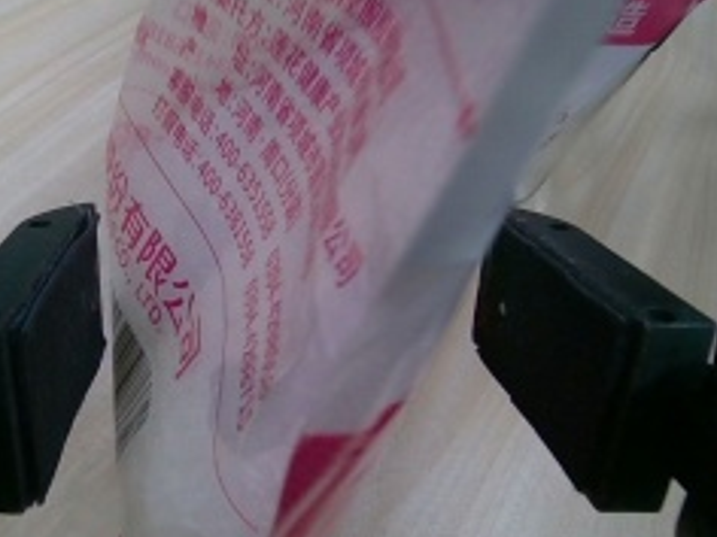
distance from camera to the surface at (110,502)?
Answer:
About 13.6 cm from the camera.
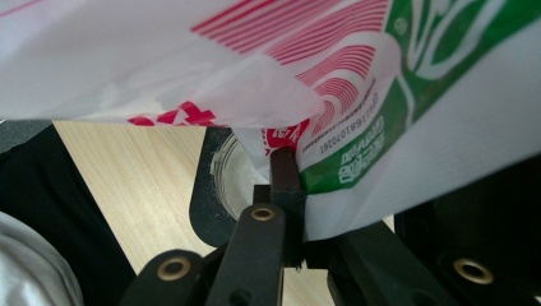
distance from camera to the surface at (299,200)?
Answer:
About 7.9 cm from the camera.
